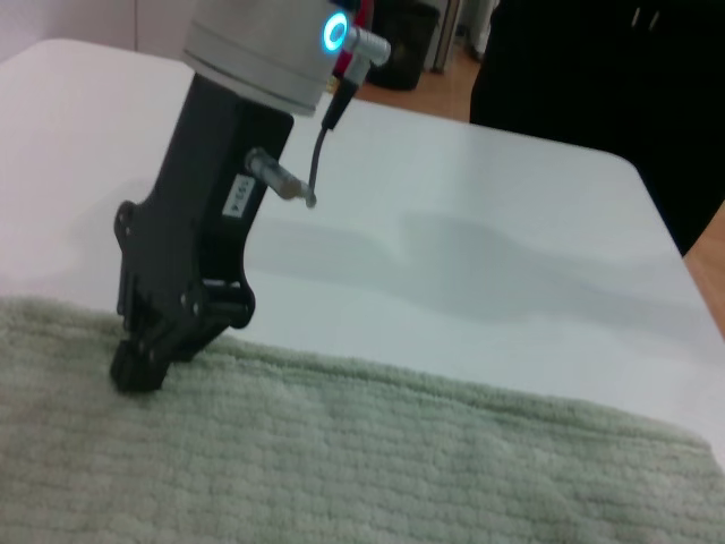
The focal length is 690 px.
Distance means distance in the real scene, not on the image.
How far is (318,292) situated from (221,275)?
132mm

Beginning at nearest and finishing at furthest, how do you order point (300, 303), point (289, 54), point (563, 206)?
1. point (289, 54)
2. point (300, 303)
3. point (563, 206)

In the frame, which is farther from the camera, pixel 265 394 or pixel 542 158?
pixel 542 158

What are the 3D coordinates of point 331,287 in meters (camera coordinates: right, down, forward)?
(-0.015, 0.008, 0.430)

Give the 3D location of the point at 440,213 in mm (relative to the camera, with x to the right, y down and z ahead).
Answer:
(66, -48, 537)

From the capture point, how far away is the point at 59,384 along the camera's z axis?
31.5 centimetres

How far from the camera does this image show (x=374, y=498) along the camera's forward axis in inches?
11.40

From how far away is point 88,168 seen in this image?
19.71 inches

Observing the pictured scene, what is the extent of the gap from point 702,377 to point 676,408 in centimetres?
4.1

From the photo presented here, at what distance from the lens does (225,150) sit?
0.887 ft

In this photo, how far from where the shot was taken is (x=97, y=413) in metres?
0.30

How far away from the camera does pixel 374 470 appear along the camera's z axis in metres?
0.30

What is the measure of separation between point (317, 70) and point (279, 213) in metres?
0.23

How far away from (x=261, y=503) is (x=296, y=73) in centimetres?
17.1

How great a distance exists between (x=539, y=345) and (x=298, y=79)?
232mm

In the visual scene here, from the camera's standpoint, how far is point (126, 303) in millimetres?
324

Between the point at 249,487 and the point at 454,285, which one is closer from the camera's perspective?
the point at 249,487

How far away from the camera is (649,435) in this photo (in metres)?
0.34

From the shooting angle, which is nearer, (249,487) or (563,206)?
(249,487)

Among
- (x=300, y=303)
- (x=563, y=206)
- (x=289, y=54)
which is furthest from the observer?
(x=563, y=206)

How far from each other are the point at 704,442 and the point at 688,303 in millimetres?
166

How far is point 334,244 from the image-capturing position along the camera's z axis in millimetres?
473

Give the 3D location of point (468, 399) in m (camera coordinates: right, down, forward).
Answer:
(0.056, 0.062, 0.343)
